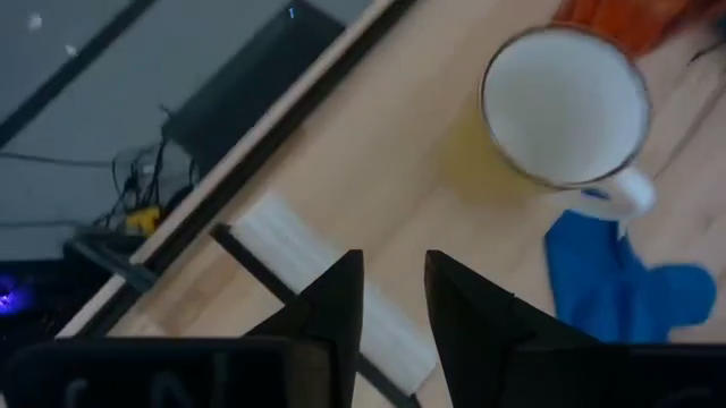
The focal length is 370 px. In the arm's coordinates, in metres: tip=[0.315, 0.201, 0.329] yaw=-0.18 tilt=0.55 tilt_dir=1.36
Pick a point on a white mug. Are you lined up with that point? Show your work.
White mug: pixel (563, 92)
Spot straight below the gripper: (374, 279)
Gap right in the image: about 0.099 m
Gap up in the image: about 0.098 m
Image right, in the arm's axes = (cos(yaw), sin(yaw)) = (cos(-0.18), sin(-0.18)) = (0.984, -0.179)
Image up, in the arm's axes = (-sin(yaw), cos(yaw)) = (0.179, 0.984)
Move = gap right * image right + gap up * image up = 0.099 * (0.984, -0.179) + 0.098 * (0.179, 0.984) = (0.115, 0.079) m
New position = tip + move = (0.315, 0.201) + (0.115, 0.079) = (0.430, 0.280) m
Distance to move = sqrt(0.115^2 + 0.079^2) = 0.140 m
Lined up (within 0.02 m)? 0.140 >= 0.02, so no
